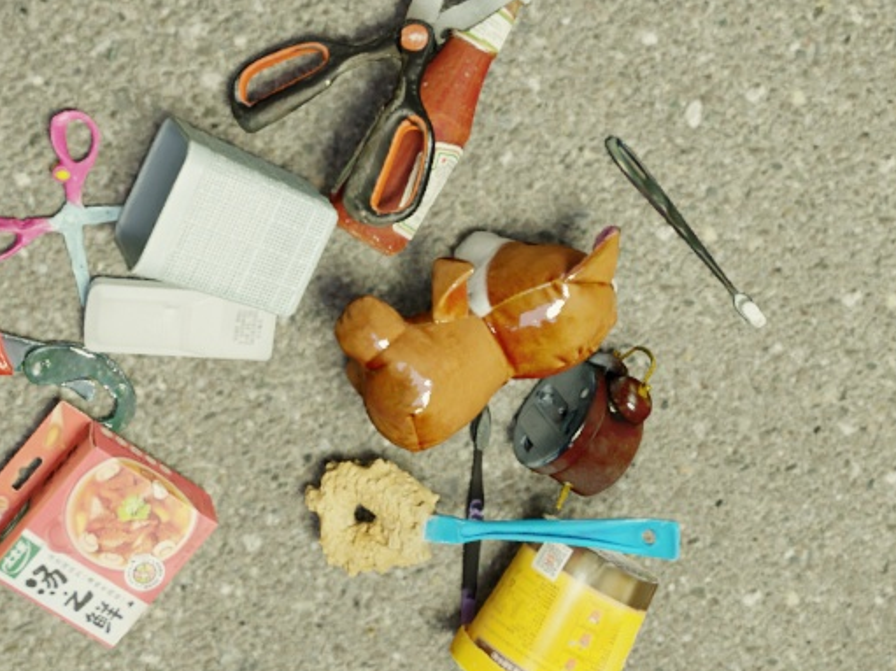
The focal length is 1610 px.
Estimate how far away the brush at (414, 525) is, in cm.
107.9
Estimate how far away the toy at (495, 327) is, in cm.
107.1
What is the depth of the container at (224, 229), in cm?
102.6
